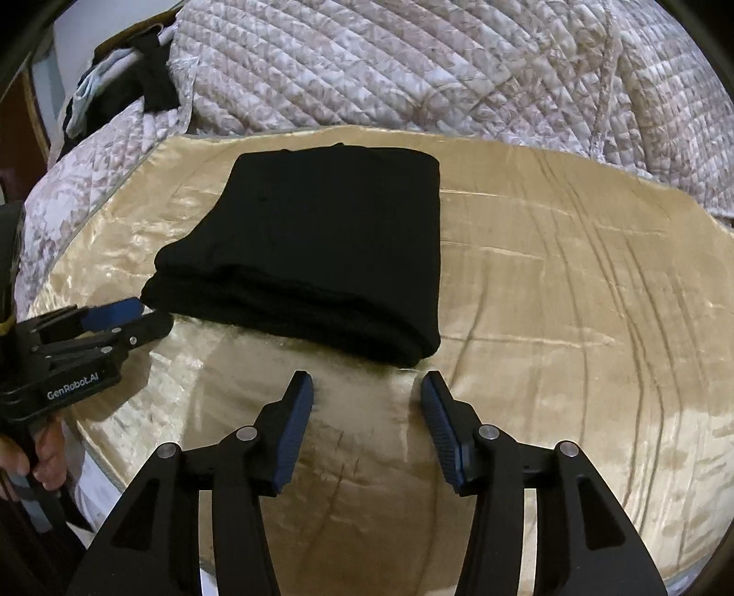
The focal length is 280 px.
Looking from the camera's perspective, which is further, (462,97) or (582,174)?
(462,97)

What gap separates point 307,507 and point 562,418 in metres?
0.116

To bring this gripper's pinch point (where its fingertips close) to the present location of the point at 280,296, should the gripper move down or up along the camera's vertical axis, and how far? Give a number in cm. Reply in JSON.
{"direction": "up", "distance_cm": 4.2}

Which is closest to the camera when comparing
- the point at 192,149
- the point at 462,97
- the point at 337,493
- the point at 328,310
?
the point at 337,493

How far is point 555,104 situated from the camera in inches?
10.67

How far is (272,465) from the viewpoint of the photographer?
0.065m

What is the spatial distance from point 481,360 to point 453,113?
382 mm

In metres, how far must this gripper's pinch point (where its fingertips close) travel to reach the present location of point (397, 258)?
0.062

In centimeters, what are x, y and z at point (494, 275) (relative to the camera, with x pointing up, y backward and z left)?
(1.9, -15.7, -7.8)

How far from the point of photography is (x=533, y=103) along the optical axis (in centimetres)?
28.5

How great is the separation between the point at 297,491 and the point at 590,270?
22.1 centimetres

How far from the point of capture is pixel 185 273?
14.7 cm

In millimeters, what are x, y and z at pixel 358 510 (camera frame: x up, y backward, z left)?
(-79, -89, 3)

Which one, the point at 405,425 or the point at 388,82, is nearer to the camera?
the point at 405,425

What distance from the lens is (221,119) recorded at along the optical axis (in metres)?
0.408

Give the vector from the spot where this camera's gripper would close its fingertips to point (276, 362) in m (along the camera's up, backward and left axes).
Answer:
(0.009, -0.006, 0.046)

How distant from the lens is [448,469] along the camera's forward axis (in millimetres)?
72

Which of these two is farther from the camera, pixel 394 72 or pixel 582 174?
pixel 394 72

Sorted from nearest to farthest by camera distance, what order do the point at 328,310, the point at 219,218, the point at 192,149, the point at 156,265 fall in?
the point at 328,310, the point at 156,265, the point at 219,218, the point at 192,149

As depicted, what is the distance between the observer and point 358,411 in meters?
0.116

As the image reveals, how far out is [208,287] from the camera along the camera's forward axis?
5.65 inches

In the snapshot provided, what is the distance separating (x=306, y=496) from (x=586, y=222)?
0.926ft

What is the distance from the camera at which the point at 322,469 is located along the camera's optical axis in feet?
0.332

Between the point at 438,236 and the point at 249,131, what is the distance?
470mm

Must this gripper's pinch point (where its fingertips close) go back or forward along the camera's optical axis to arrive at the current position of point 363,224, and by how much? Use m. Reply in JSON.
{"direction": "forward", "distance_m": 0.021}

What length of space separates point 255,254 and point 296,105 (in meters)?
0.401

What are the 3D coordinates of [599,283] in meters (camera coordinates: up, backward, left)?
(0.016, -0.144, -0.161)
